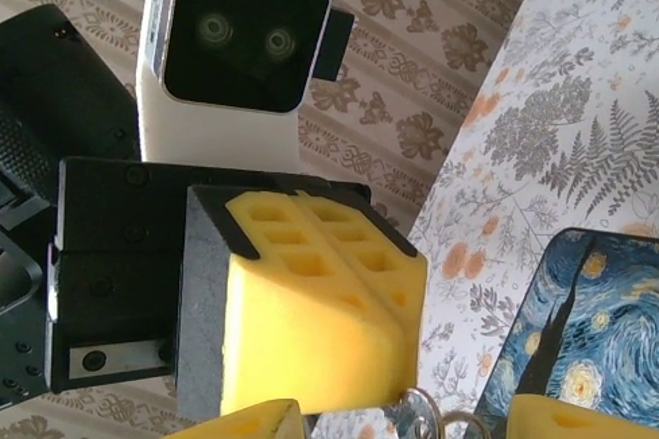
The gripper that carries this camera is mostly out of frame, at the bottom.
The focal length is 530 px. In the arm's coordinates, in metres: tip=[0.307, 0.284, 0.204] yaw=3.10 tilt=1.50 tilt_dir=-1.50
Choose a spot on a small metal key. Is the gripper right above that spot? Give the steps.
Small metal key: at (411, 412)
Where the gripper would land: (427, 429)
Offset right in the image ≈ -0.003 m
Offset up in the image ≈ 0.005 m
Image right, in the arm's axes = (cos(yaw), sin(yaw)) = (cos(3.10), sin(3.10)) = (-0.999, 0.042)
Image up, in the arm's axes = (-sin(yaw), cos(yaw)) = (-0.042, -0.999)
Move = offset right × image right + offset up × image up = -0.003 × (-0.999, 0.042) + 0.005 × (-0.042, -0.999) = (0.003, -0.005) m
Goal = tip + move = (0.307, 0.284) + (0.003, -0.005) = (0.310, 0.279) m
Distance to move = √(0.003² + (-0.005)²) = 0.006 m
Lined up (within 0.02 m)? 0.006 < 0.02, so yes
